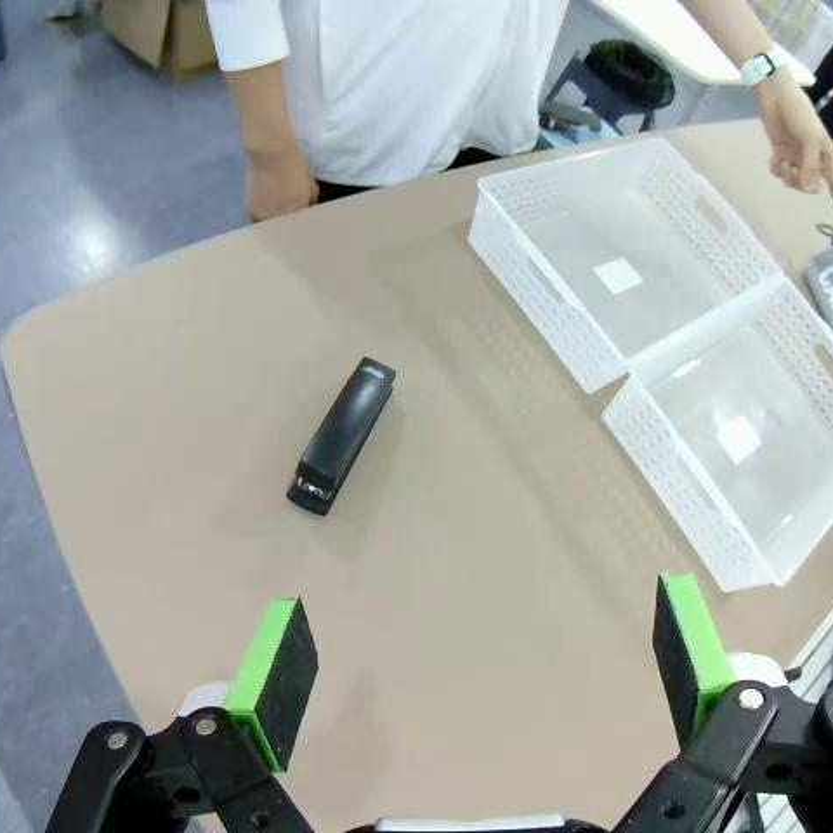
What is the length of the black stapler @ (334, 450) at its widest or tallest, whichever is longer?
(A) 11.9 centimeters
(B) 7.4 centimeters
A
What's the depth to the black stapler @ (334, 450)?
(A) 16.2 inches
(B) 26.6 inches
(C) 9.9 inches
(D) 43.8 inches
A
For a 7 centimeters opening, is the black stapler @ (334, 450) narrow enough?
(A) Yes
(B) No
A
